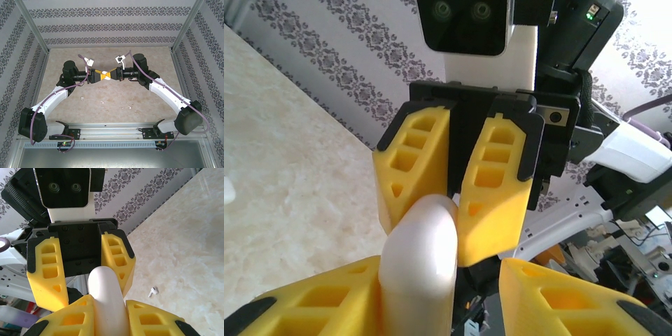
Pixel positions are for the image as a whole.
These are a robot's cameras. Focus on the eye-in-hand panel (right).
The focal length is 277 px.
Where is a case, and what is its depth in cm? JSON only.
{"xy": [420, 260], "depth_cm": 7.2}
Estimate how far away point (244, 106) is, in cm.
49.4
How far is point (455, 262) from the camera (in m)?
0.082
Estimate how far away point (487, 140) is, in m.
0.119
